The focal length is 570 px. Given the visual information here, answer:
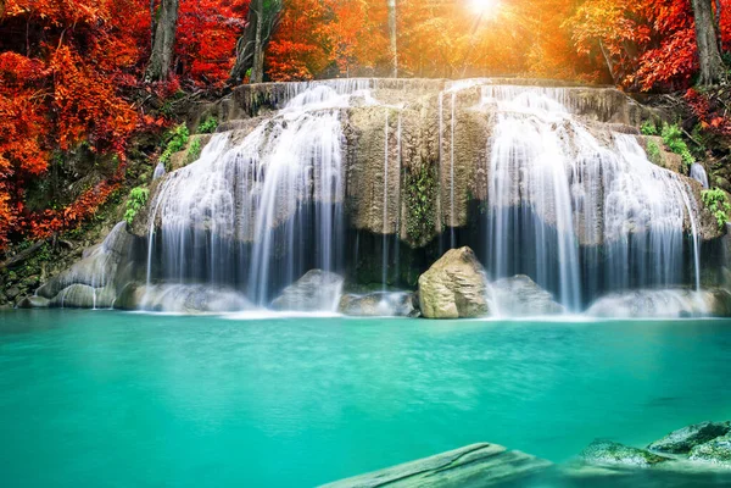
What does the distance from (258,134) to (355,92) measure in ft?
16.4

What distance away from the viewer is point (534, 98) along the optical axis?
15.3m

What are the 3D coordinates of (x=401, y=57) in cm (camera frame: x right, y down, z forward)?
(190, -981, 3022)

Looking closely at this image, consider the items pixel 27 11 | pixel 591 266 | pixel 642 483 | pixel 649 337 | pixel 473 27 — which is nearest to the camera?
pixel 642 483

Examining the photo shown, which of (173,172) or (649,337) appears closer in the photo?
(649,337)

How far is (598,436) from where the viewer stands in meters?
3.87

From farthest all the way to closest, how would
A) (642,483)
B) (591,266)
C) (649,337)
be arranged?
(591,266) > (649,337) > (642,483)

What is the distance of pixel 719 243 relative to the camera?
1066 cm

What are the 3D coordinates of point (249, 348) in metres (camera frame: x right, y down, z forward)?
(-1.45, 1.30, 7.13)

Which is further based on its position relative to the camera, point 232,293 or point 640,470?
point 232,293

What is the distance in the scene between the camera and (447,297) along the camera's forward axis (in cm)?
975

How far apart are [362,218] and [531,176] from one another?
3.32m

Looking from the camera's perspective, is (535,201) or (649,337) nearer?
(649,337)

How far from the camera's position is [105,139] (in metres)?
15.0

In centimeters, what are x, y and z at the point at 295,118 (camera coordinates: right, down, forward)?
(-148, -264, 1209)

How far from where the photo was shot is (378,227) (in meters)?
10.9

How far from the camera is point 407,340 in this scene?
24.8ft

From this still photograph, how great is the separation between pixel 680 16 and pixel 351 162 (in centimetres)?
1254

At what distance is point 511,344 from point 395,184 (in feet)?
15.0

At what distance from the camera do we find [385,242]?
36.2 feet

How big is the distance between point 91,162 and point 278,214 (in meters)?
6.73

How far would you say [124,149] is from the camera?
1530 centimetres

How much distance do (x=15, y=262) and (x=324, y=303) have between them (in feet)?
24.2
